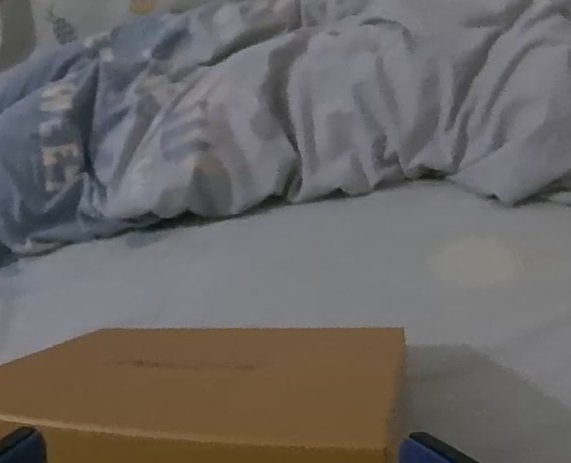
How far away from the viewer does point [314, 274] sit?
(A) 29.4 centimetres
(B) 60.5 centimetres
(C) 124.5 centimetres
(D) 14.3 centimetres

(B)

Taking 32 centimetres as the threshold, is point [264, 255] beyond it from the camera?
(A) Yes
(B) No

(A)

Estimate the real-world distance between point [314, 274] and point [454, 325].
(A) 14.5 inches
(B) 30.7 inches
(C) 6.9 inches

(C)

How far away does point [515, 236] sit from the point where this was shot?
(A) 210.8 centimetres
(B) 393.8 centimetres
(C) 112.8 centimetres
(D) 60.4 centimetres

(D)

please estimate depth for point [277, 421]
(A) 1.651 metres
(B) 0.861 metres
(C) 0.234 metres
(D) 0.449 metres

(C)

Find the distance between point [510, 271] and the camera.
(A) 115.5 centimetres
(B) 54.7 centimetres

(B)

